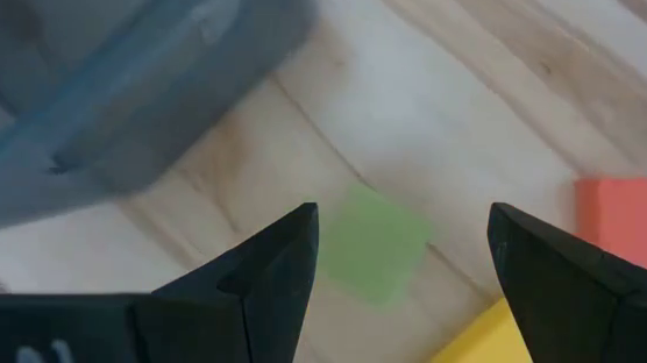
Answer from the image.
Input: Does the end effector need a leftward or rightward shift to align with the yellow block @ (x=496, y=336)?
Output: Right.
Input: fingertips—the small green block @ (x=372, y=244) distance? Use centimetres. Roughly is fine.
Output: Roughly 4 centimetres.
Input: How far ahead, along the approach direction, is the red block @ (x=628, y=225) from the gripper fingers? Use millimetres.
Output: Roughly 19 millimetres.
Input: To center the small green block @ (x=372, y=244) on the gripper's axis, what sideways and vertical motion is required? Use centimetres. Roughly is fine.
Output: Left: 1 centimetre, down: 3 centimetres.
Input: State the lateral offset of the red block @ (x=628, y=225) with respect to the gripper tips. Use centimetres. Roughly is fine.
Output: Right: 8 centimetres.
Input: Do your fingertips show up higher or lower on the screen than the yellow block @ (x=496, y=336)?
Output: In the photo, the fingertips appear higher than the yellow block @ (x=496, y=336).
